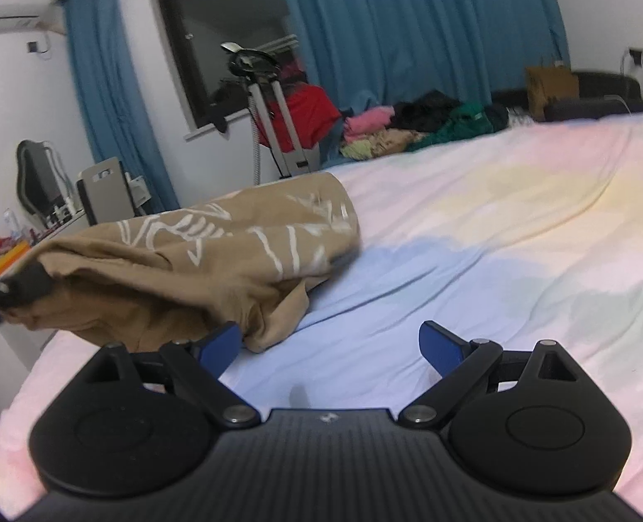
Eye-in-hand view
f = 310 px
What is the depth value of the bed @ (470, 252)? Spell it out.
Thirty centimetres.
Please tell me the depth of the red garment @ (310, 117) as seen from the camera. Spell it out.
One hundred twenty-four centimetres.
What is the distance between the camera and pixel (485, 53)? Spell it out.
One hundred twenty centimetres.
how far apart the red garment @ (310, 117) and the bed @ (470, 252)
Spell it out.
One hundred fourteen centimetres.
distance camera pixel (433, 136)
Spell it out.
One hundred ten centimetres.
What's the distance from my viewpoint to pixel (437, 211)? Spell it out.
Thirty-eight centimetres.
